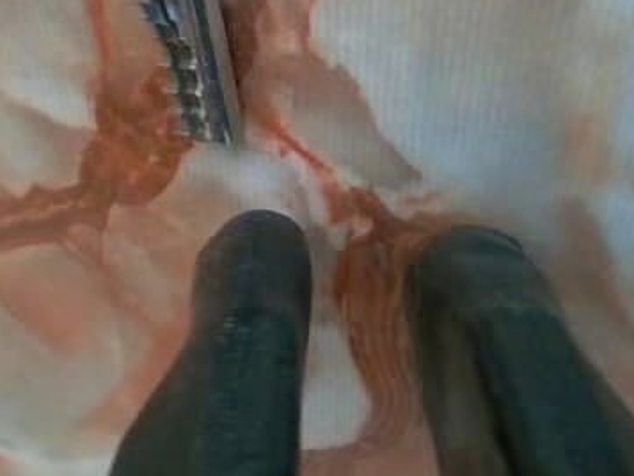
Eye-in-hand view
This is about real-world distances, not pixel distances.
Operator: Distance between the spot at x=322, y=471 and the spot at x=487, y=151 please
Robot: Best guess: 0.076 m.
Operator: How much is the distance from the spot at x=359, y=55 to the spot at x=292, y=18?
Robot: I'd say 0.010 m.
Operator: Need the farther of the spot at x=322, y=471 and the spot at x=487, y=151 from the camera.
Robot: The spot at x=322, y=471, I'd say.
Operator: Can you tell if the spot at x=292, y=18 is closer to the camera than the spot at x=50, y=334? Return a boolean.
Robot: true
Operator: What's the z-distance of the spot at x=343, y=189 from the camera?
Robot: Approximately 0.109 m.
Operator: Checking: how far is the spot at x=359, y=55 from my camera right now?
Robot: Roughly 0.098 m.
